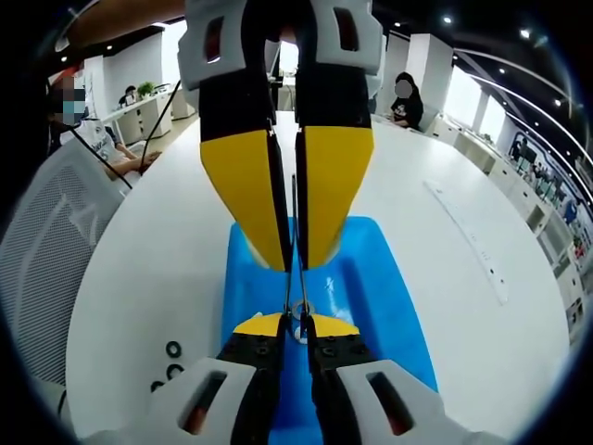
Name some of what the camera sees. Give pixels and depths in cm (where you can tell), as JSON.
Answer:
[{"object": "blue container", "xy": [380, 277], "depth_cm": 14.5}, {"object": "white power strip", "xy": [467, 235]}]

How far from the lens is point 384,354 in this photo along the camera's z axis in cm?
12.0

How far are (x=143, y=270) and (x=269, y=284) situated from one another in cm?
14.0

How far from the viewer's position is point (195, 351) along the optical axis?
0.117m

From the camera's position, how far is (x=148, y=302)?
0.446 feet

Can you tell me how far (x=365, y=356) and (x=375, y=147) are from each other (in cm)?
48.6

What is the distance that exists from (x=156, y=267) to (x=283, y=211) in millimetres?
182

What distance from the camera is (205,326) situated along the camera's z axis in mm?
134

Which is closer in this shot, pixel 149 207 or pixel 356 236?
pixel 356 236

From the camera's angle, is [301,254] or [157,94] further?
[157,94]

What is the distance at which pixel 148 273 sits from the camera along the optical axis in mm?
157

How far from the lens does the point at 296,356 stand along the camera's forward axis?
12.5 cm

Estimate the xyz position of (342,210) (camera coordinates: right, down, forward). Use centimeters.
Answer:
(1.4, -0.5, 5.9)

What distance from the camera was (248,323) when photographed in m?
0.088

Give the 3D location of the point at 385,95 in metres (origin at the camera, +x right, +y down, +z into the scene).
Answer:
(1.676, -2.483, 2.841)

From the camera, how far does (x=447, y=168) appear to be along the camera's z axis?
1.483ft

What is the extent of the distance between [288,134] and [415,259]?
1.269 feet

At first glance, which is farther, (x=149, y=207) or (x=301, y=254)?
(x=149, y=207)
